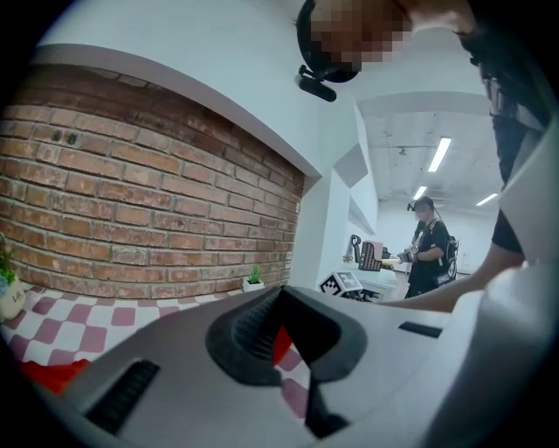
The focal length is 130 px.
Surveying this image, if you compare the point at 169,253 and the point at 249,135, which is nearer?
the point at 169,253

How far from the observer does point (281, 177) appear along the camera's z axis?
0.693 metres

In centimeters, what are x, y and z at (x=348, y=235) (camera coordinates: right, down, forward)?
(100.3, 18.4, 181.0)

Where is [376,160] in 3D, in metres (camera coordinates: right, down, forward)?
(2.319, -1.506, 2.558)

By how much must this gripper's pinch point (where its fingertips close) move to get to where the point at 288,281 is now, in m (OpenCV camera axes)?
(0.048, 0.325, 0.706)

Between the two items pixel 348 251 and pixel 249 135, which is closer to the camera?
pixel 249 135

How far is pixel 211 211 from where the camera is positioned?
44.5 centimetres

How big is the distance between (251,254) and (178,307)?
36.3 cm

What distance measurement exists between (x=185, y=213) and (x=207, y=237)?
11.4cm

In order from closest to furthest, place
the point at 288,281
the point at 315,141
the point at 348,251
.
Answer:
the point at 315,141 < the point at 288,281 < the point at 348,251

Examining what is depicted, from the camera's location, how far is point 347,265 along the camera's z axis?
121.6 centimetres

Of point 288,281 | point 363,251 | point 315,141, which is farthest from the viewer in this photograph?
point 363,251

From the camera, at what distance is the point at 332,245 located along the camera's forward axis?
2.613 ft

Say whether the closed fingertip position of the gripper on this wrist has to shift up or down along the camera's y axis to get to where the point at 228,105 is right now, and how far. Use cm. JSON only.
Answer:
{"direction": "up", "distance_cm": 43.3}

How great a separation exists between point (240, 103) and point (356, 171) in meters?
0.846

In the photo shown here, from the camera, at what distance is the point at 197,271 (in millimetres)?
417

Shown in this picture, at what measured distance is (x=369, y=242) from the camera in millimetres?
1234

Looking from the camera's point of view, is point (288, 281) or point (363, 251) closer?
point (288, 281)

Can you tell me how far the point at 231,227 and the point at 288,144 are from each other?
0.423m

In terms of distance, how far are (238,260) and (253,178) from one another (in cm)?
36.9

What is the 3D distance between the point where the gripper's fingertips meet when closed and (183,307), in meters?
0.443

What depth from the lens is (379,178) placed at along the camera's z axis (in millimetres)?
3289

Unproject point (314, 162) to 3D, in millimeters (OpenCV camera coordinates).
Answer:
(187, -337, 674)

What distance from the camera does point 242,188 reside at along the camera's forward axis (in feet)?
1.738

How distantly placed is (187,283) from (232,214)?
30.9cm

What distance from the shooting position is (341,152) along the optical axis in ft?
2.241

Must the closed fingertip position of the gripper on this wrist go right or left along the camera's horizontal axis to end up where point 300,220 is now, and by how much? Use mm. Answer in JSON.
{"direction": "right", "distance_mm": 119}
